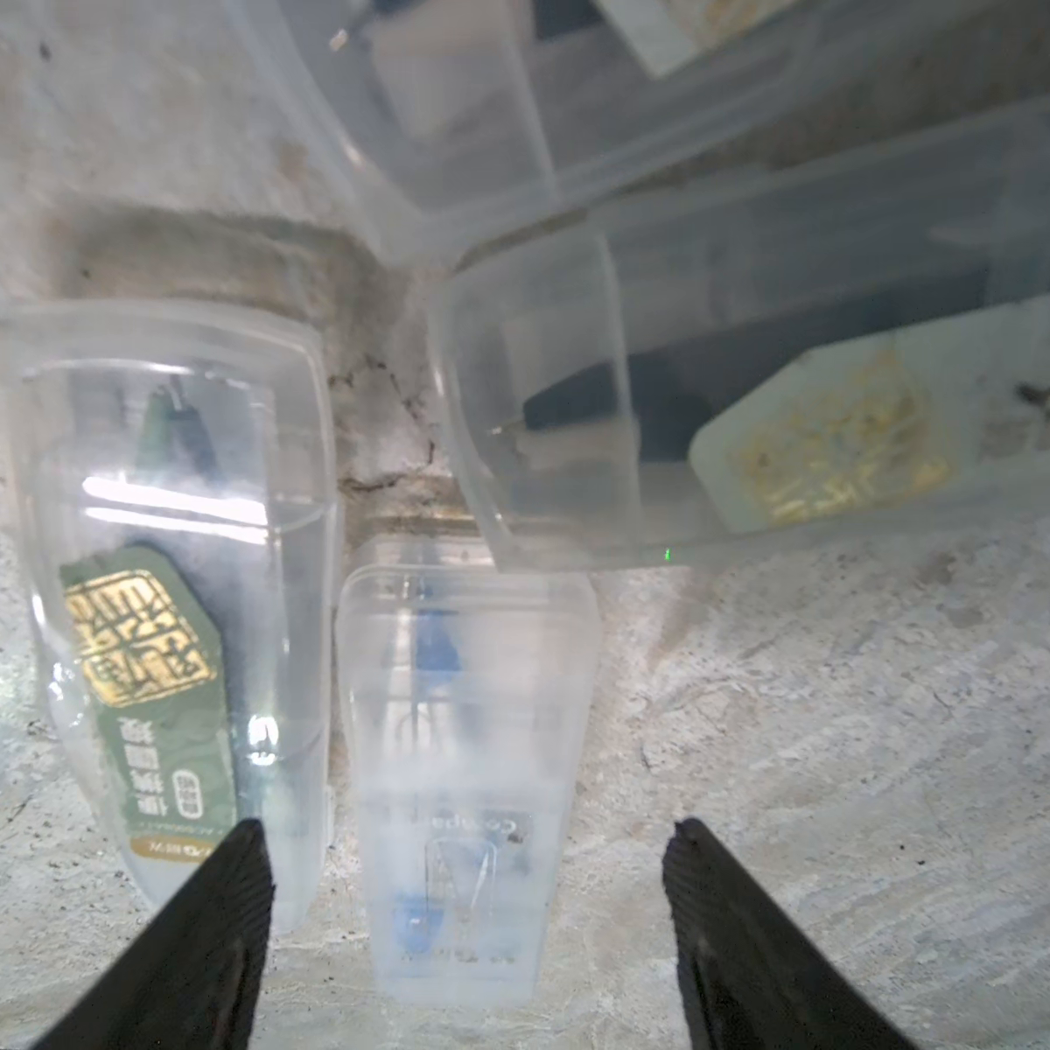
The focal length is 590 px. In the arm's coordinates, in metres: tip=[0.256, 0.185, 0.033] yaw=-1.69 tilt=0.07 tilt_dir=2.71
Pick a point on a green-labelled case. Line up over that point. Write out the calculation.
Green-labelled case: pixel (185, 638)
Where the gripper would land: (462, 705)
Offset right in the image: about -0.045 m
Offset up in the image: about 0.029 m
Image right, in the arm's axes = (cos(yaw), sin(yaw)) = (cos(-1.69), sin(-1.69)) = (-0.119, -0.993)
Image up, in the arm's axes = (-sin(yaw), cos(yaw)) = (0.993, -0.119)
Move = offset right * image right + offset up * image up = -0.045 * (-0.119, -0.993) + 0.029 * (0.993, -0.119) = (0.034, 0.041) m
Target = tip + move = (0.256, 0.185) + (0.034, 0.041) = (0.290, 0.226) m
Length of the move = sqrt(0.034^2 + 0.041^2) = 0.053 m
Already lined up (within 0.02 m)? 0.053 >= 0.02, so no
